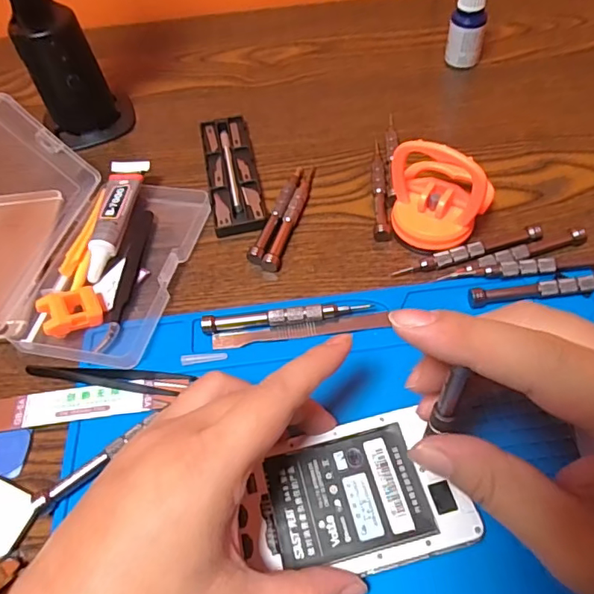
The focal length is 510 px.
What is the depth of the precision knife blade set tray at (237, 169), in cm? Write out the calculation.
Opposite edges: (221, 118), (243, 233)
Physical span across the view ≈ 9.1 cm
Apparent span = √((243 - 221)² + (233 - 118)²) = 117 px
Depth = focal length × physical span / apparent span = 510 × 9.1 / 117 = 39.7 cm
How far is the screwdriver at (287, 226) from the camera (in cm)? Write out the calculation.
Opposite edges: (311, 167), (267, 271)
Physical span across the view ≈ 8.2 cm
Apparent span = √((311 - 267)² + (271 - 167)²) = 113 px
Depth = focal length × physical span / apparent span = 510 × 8.2 / 113 = 37.0 cm
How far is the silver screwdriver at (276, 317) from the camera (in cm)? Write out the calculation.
Opposite edges: (200, 326), (373, 308)
Physical span across the view ≈ 10.7 cm
Apparent span = √((373 - 200)² + (326 - 308)²) = 174 px
Depth = focal length × physical span / apparent span = 510 × 10.7 / 174 = 31.4 cm
